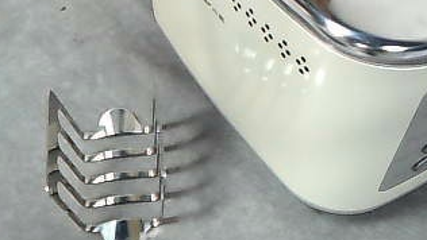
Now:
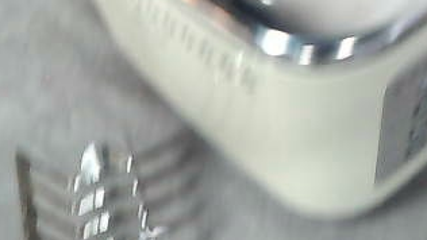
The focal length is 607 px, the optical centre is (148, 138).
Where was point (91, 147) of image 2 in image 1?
[109, 110]
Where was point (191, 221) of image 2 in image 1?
[196, 192]
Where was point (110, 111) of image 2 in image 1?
[135, 81]
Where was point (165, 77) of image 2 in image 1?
[201, 58]
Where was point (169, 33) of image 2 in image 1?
[230, 12]
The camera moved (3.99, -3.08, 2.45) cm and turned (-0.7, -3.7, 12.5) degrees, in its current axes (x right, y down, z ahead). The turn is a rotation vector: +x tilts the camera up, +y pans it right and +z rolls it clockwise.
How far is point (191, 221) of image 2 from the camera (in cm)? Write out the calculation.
In image 1: (196, 192)
Lens distortion: small
With the camera's turn undone = (196, 192) rotated by (0.7, 3.7, -12.5) degrees = (245, 169)
Shift in x = 245 - 191 = 54 px
Pixels from centre = 245 - 148 = 97 px
Depth = (focal length * move right - pixels from centre * move ahead) / shift = (607 * 3.99 - 97 * 2.45) / 54 = (2421.93 - 237.65) / 54 = 2184.28 / 54 = 40.4 cm
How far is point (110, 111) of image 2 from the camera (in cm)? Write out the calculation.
In image 1: (135, 81)
Lens distortion: small
With the camera's turn undone = (135, 81) rotated by (0.7, 3.7, -12.5) degrees = (161, 73)
Shift in x = 161 - 110 = 51 px
Pixels from centre = 161 - 148 = 13 px
Depth = (focal length * move right - pixels from centre * move ahead) / shift = (607 * 3.99 - 13 * 2.45) / 51 = (2421.93 - 31.85) / 51 = 2390.08 / 51 = 46.9 cm
